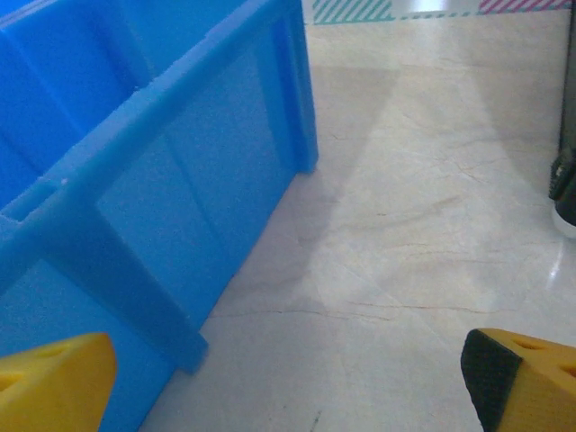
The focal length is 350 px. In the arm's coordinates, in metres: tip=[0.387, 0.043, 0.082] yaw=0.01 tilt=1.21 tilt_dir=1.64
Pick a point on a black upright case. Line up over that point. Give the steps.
Black upright case: at (566, 179)
Where the gripper would land: (314, 416)
Offset right in the picture ≈ 0.121 m
Offset up in the picture ≈ 0.081 m
Picture right, in the arm's axes = (cos(yaw), sin(yaw)) = (cos(0.01), sin(0.01)) = (1.000, 0.010)
Picture up, in the arm's axes = (-sin(yaw), cos(yaw)) = (-0.010, 1.000)
Move = offset right · picture right + offset up · picture up = 0.121 · (1.000, 0.010) + 0.081 · (-0.010, 1.000) = (0.120, 0.082) m
Goal = tip + move = (0.387, 0.043) + (0.120, 0.082) = (0.507, 0.125) m
Length of the move = √(0.120² + 0.082²) = 0.145 m
Lined up before the move (within 0.02 m)? 0.145 ≥ 0.02, so no
